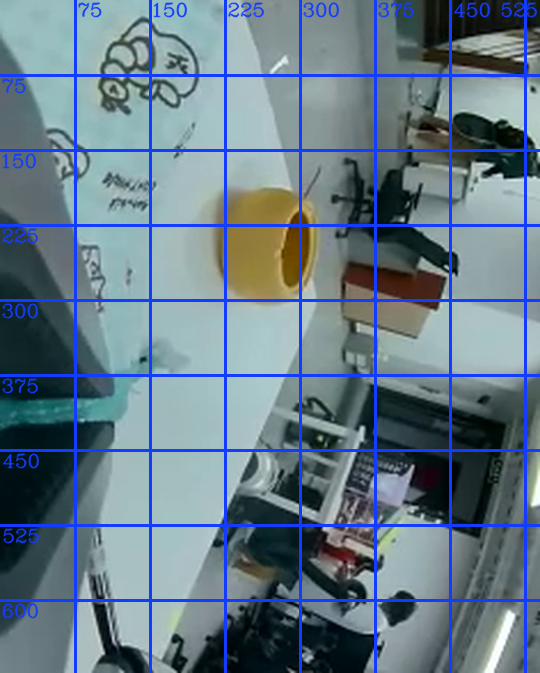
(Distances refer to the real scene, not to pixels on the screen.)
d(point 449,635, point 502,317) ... 4.1 m
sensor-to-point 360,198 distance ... 2.9 m
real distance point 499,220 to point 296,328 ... 4.2 m
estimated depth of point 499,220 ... 3.5 m
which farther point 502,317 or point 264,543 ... Point 502,317
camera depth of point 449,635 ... 3.1 m
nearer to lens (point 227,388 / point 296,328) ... Point 227,388
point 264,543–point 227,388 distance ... 1.9 m
